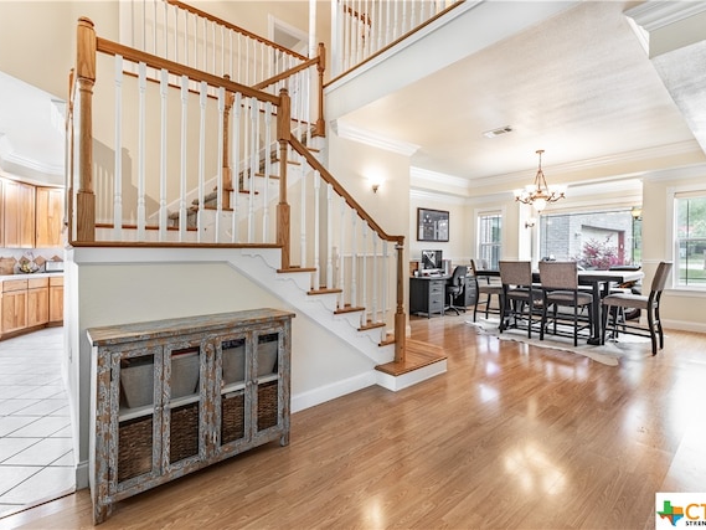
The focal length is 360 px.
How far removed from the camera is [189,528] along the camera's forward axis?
5.15ft

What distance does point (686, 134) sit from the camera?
14.9ft

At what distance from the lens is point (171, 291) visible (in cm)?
215

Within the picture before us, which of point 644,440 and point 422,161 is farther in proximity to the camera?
point 422,161

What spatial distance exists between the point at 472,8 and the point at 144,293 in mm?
3023

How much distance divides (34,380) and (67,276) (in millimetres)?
1348

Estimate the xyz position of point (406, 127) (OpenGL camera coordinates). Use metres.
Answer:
(0.66, 1.67, -4.32)

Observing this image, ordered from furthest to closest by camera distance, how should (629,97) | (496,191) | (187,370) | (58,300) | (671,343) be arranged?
1. (496,191)
2. (58,300)
3. (671,343)
4. (629,97)
5. (187,370)

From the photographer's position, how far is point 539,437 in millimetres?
2258

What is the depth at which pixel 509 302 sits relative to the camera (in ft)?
18.1

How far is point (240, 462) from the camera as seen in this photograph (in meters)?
2.06

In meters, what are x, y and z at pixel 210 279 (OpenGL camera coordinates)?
(-0.89, -0.09, -2.28)

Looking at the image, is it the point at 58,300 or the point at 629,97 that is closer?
the point at 629,97

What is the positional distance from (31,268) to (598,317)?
8306 millimetres

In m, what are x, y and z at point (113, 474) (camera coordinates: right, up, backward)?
(-1.05, -0.93, -1.63)

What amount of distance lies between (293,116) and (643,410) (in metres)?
4.48

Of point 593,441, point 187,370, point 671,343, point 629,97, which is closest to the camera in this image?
point 187,370

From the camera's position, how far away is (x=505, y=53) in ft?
8.94

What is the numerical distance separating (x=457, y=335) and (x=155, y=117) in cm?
465

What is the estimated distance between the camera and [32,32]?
334 centimetres

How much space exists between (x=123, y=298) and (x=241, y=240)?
6.13 ft

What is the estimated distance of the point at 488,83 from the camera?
321 cm

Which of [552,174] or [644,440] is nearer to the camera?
[644,440]
